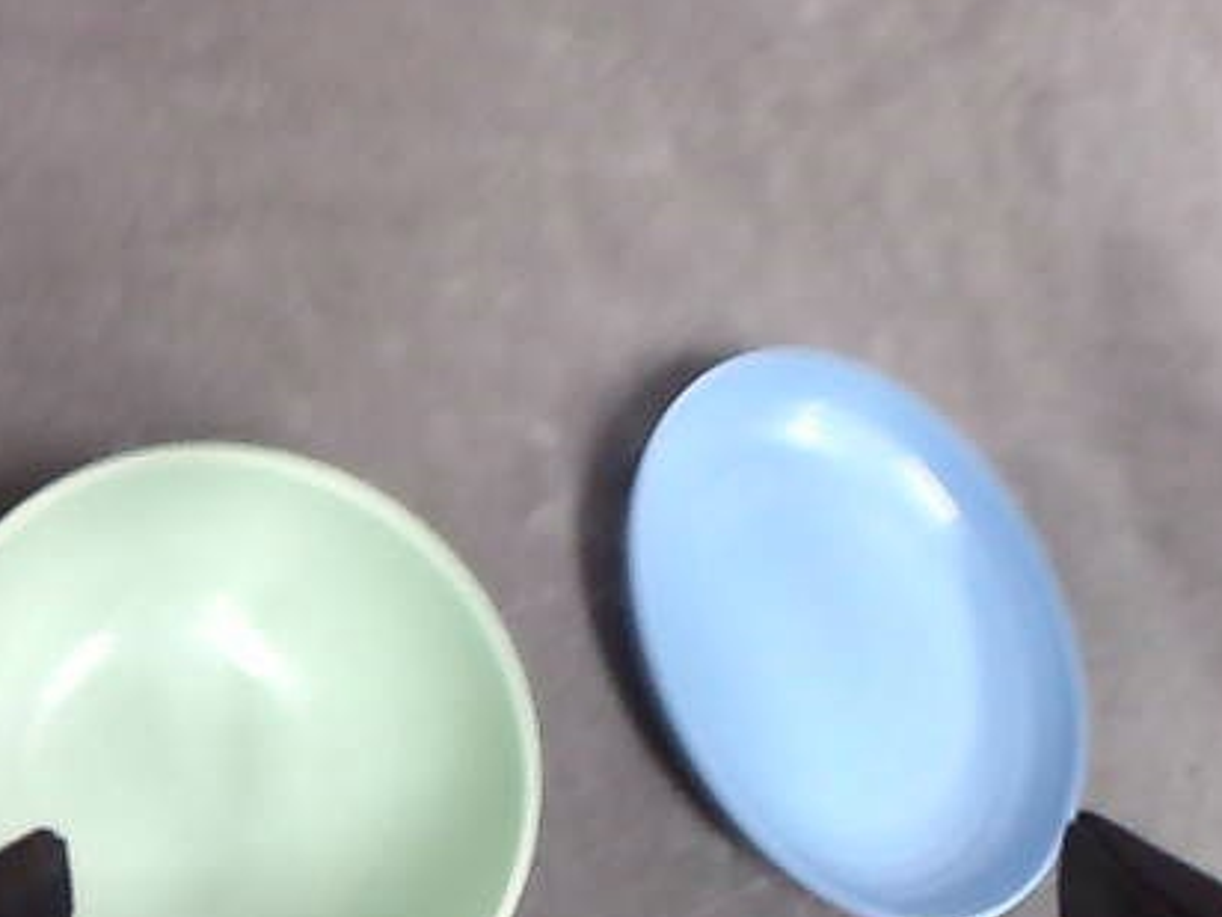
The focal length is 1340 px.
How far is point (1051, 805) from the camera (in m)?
0.470
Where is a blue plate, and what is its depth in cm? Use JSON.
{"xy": [855, 630], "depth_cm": 47.7}
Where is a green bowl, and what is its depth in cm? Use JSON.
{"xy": [215, 666], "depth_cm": 33.9}
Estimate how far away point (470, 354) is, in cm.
42.9
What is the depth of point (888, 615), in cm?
48.8
